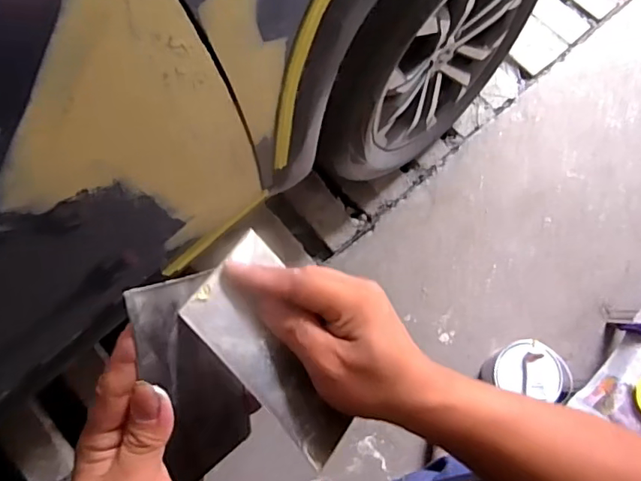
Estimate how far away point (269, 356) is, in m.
0.316
